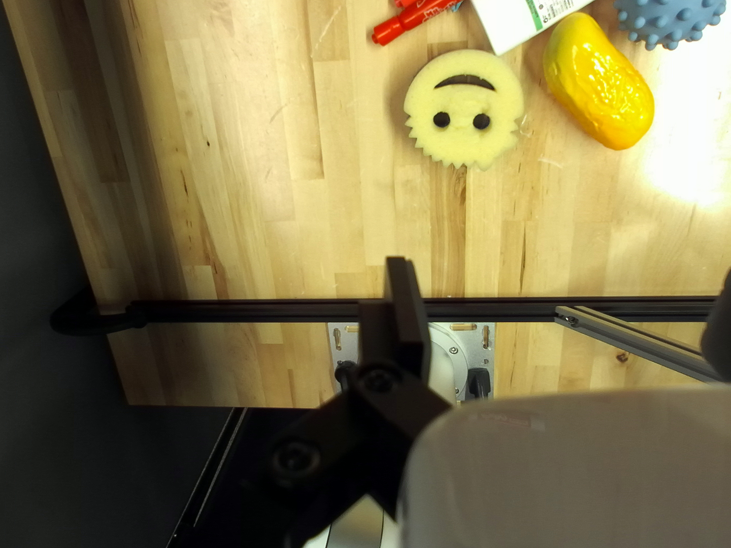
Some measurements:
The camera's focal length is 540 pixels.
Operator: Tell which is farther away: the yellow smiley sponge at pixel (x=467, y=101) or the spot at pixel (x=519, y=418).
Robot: the yellow smiley sponge at pixel (x=467, y=101)
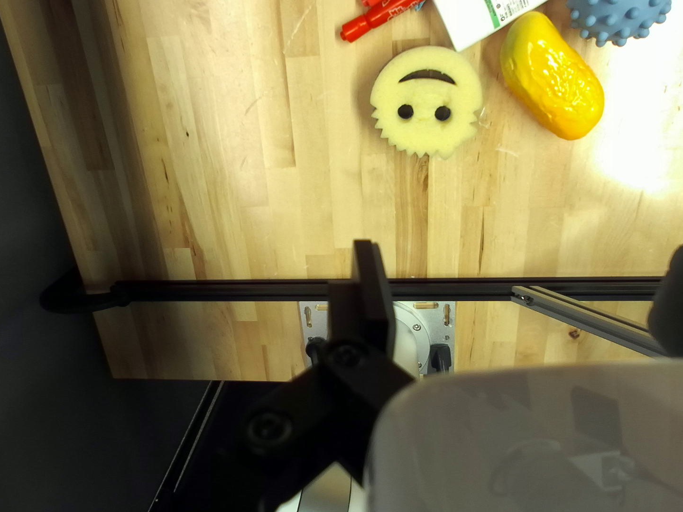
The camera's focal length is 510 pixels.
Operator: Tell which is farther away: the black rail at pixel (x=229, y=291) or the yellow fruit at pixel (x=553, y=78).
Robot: the black rail
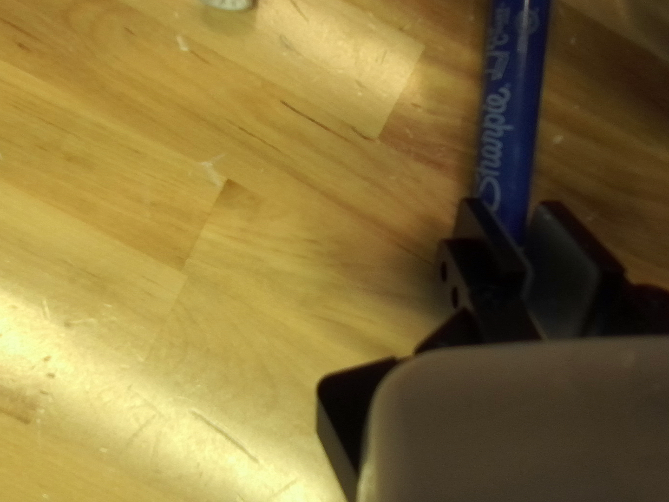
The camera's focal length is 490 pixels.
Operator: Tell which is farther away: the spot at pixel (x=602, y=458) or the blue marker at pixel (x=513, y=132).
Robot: the blue marker at pixel (x=513, y=132)
